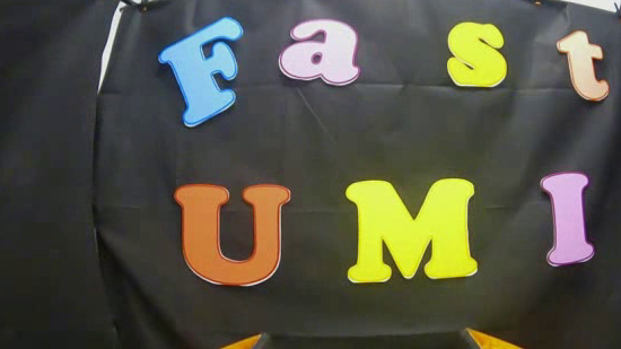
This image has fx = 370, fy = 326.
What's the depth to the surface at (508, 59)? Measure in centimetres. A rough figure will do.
95 centimeters

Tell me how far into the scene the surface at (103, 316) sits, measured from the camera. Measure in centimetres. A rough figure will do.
83 centimeters

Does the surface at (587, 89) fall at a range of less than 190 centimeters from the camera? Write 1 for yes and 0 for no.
1

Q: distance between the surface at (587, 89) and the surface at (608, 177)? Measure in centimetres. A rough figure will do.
34 centimeters

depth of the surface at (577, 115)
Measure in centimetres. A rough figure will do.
88 centimeters

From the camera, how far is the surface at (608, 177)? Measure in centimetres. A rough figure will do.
81 centimeters

